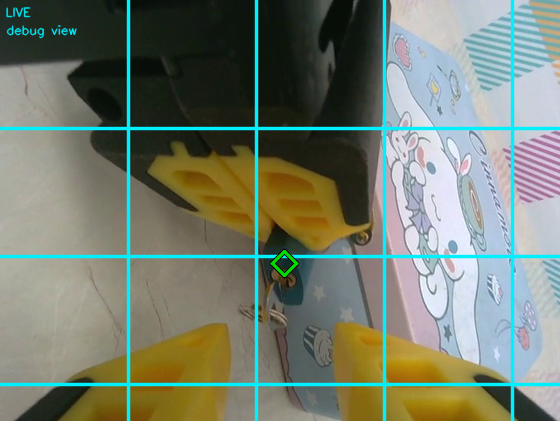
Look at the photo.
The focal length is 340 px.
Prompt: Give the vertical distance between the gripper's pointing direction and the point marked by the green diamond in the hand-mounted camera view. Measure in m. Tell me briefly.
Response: 0.014 m up relative to the gripper axis.

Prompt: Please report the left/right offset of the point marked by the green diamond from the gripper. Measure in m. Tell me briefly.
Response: It comes to 0.001 m right.

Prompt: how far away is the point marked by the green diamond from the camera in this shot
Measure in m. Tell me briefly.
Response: Close to 0.101 m.

